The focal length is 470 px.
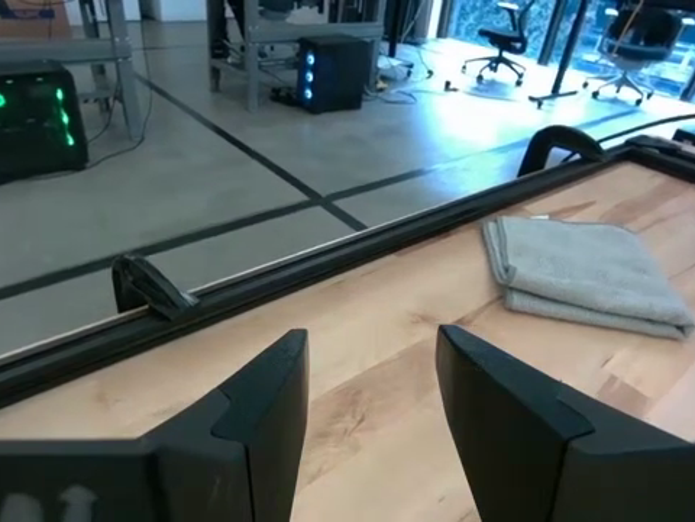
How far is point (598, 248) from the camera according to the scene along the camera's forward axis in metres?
0.449

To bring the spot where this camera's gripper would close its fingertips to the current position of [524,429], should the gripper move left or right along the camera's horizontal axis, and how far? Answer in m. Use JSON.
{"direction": "right", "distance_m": 0.020}

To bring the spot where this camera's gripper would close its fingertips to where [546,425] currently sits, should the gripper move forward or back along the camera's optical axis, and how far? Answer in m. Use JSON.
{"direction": "back", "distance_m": 0.047}

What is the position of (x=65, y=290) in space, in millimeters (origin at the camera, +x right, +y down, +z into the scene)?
(-981, 103, 1580)

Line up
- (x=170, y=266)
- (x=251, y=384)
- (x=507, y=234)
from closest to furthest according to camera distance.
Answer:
(x=251, y=384)
(x=507, y=234)
(x=170, y=266)

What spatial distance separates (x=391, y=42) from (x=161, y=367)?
4612mm

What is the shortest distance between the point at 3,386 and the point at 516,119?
390.2 centimetres

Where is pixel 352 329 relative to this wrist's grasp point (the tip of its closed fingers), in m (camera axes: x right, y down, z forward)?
(-0.002, 0.030, 0.234)

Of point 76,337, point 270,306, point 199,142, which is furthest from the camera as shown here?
point 199,142

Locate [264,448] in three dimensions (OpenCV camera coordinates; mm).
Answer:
(-12, 26, 64)

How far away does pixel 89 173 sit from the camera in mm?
2291

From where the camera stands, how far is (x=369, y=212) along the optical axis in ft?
7.214

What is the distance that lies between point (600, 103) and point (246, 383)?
475.8 cm

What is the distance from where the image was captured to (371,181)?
247.1cm

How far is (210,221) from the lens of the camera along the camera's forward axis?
6.583 ft

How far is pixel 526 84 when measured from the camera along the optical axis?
14.391 ft

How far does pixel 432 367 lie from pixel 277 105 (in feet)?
11.011

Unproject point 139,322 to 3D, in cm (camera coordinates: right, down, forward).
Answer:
(-13.9, 4.1, 30.7)

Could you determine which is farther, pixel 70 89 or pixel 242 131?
pixel 242 131

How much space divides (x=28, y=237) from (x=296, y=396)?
7.049 ft

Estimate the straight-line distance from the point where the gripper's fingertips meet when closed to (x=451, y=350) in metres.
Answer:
0.021

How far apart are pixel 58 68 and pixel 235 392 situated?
2.516 meters

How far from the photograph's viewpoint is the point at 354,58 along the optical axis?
326.7 cm

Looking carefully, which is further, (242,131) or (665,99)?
(665,99)

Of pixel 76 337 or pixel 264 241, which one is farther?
pixel 264 241

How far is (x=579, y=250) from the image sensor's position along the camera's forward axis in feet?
1.459

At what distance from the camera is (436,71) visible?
14.891ft
